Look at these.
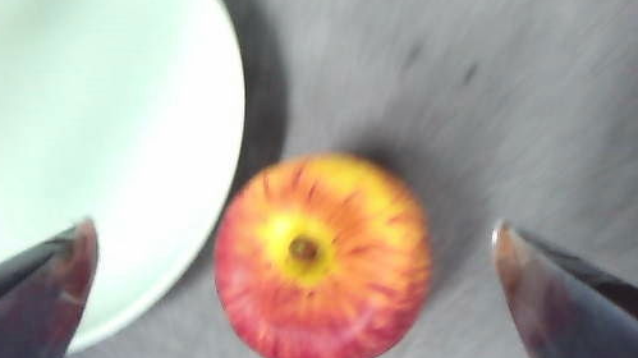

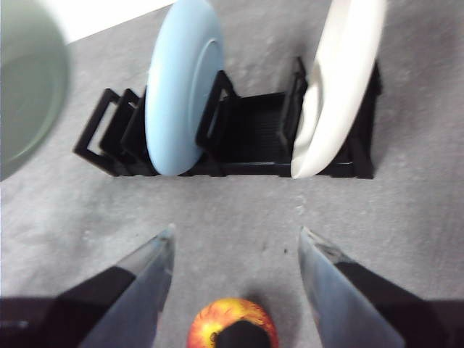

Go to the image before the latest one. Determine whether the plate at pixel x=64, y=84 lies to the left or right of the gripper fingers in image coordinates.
Left
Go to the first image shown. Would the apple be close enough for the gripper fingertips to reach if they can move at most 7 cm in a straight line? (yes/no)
Yes
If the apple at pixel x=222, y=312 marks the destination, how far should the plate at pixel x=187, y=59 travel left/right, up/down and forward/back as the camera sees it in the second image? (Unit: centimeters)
Right by 3.3 cm / down by 21.5 cm / back by 2.4 cm
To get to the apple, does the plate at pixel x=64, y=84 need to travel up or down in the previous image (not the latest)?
Down
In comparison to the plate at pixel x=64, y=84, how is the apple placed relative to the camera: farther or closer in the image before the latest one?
Closer
